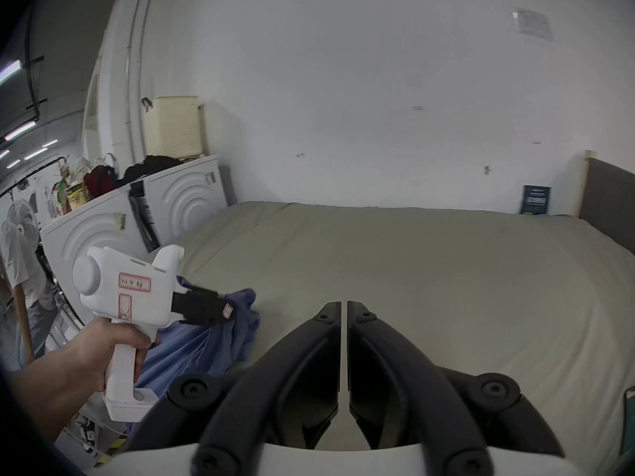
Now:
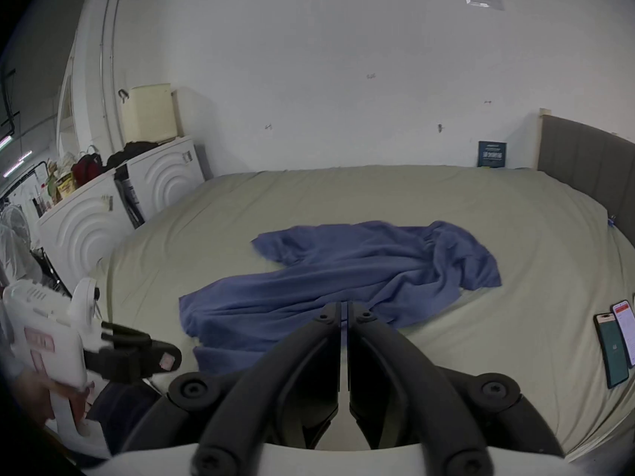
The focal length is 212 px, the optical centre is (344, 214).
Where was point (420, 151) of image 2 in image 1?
[464, 195]
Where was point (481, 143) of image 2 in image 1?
[526, 187]
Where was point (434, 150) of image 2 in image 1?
[478, 194]
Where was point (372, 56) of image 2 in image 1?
[418, 87]
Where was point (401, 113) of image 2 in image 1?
[446, 152]
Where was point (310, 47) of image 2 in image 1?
[350, 71]
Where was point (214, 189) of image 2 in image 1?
[238, 218]
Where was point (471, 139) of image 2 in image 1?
[516, 183]
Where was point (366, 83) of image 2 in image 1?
[410, 116]
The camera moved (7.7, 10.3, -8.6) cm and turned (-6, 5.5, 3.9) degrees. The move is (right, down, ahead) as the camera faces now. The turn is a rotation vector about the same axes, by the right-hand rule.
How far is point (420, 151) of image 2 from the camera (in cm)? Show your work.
In image 1: (464, 195)
Lens distortion: too large to triangulate
Depth: about 105.4 cm
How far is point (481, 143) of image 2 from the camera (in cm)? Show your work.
In image 1: (526, 187)
Lens distortion: too large to triangulate
Depth: about 94.3 cm
